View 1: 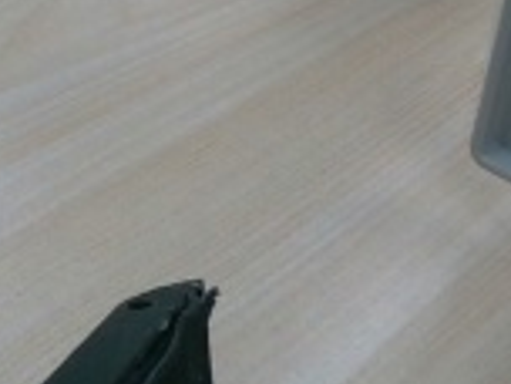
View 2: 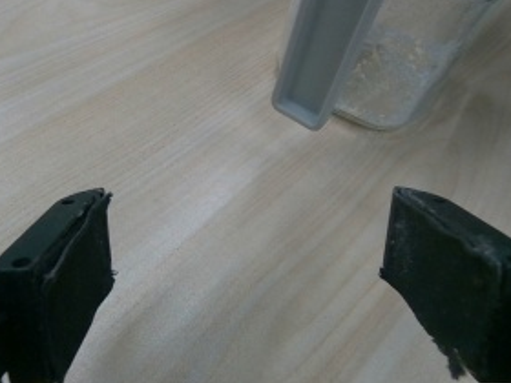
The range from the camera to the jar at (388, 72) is 16.0 centimeters.
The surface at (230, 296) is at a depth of 12.8 centimeters.
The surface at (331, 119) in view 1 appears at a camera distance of 20.0 centimeters.
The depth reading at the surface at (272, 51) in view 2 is 20.8 centimeters.
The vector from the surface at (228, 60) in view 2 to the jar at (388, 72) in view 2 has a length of 7.7 centimeters.
